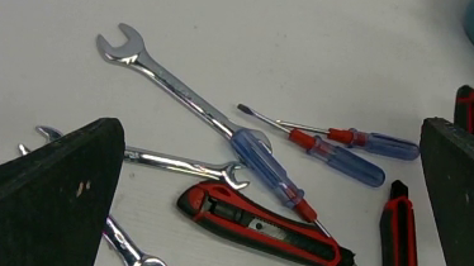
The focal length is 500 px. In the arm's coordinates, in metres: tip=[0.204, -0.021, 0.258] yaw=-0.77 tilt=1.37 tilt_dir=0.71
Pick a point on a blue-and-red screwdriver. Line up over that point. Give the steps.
Blue-and-red screwdriver: pixel (335, 156)
Where the gripper would land: (144, 243)
Gap right in the picture ≈ 0.165 m
Gap up in the picture ≈ 0.086 m
Picture right, in the arm's axes = (cos(yaw), sin(yaw)) = (cos(-0.77), sin(-0.77)) = (0.718, -0.696)
Picture up, in the arm's axes = (-sin(yaw), cos(yaw)) = (0.696, 0.718)
Move = gap right × picture right + gap up × picture up = 0.165 × (0.718, -0.696) + 0.086 × (0.696, 0.718) = (0.178, -0.053) m
Goal = tip + move = (0.204, -0.021) + (0.178, -0.053) = (0.382, -0.074) m
Distance to move = √(0.178² + (-0.053)²) = 0.186 m
Lined up before the move (within 0.02 m)? 0.186 ≥ 0.02, so no
